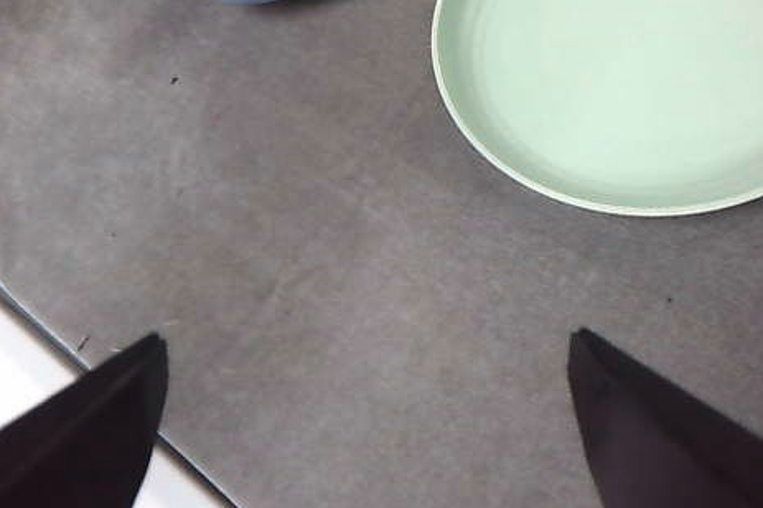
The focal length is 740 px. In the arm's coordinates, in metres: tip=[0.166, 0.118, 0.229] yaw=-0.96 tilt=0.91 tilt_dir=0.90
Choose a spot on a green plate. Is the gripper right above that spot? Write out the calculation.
Green plate: pixel (656, 32)
Where the gripper would land: (544, 485)
Offset right in the picture ≈ 0.075 m
Offset up in the picture ≈ 0.200 m
Picture right, in the arm's axes = (cos(yaw), sin(yaw)) = (cos(-0.96), sin(-0.96)) = (0.574, -0.819)
Picture up, in the arm's axes = (-sin(yaw), cos(yaw)) = (0.819, 0.574)
Move = offset right * picture right + offset up * picture up = 0.075 * (0.574, -0.819) + 0.200 * (0.819, 0.574) = (0.207, 0.053) m
Target = tip + move = (0.166, 0.118) + (0.207, 0.053) = (0.373, 0.171) m
Length of the move = sqrt(0.207^2 + 0.053^2) = 0.214 m
Lined up (within 0.02 m)? 0.214 >= 0.02, so no
